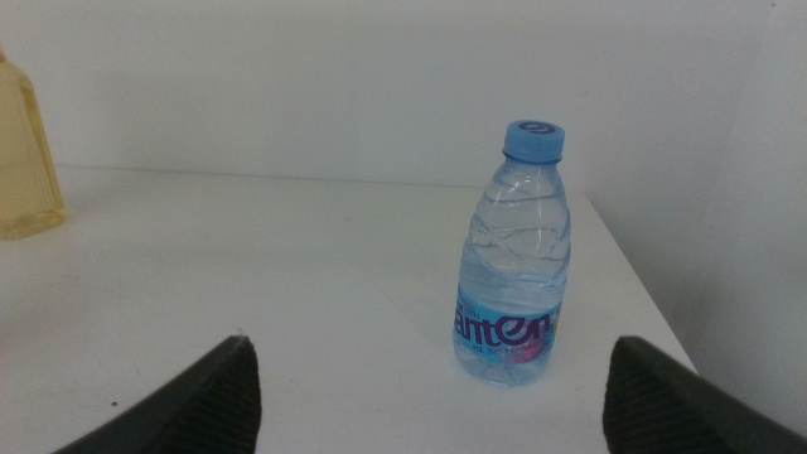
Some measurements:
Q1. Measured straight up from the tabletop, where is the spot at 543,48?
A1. approximately 16.4 cm

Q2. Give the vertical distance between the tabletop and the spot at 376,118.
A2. approximately 7.5 cm

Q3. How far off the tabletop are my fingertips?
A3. approximately 18.1 cm

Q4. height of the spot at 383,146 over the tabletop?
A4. approximately 4.2 cm

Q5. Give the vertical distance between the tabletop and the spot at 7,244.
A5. approximately 0.0 cm

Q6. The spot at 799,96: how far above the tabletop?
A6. approximately 15.7 cm

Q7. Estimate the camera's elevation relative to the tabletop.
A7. approximately 26.3 cm

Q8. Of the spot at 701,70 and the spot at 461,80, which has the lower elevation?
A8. the spot at 461,80

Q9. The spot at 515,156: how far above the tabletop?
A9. approximately 15.8 cm

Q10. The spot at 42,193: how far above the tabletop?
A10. approximately 3.0 cm

